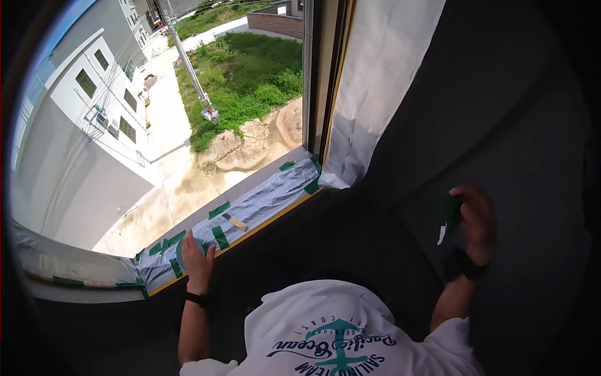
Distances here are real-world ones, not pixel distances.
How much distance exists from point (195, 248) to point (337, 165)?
476 millimetres

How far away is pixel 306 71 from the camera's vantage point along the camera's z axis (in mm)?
433

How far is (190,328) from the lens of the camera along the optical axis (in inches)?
11.69

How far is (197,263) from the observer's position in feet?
1.352

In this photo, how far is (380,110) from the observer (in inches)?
10.59

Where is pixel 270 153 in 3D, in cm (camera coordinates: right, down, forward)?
(-141.1, -138.2, 783.3)

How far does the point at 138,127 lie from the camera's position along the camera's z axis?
25.456 feet

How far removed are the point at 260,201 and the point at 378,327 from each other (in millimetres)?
551

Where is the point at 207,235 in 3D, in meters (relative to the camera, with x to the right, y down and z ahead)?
(-0.351, 0.178, 0.622)

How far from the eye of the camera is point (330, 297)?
366 millimetres

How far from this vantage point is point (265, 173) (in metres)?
0.755

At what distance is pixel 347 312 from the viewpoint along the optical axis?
0.308 m

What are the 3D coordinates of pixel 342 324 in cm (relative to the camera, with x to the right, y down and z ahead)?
(6.7, 24.2, 27.1)

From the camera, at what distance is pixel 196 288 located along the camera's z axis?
0.379 metres
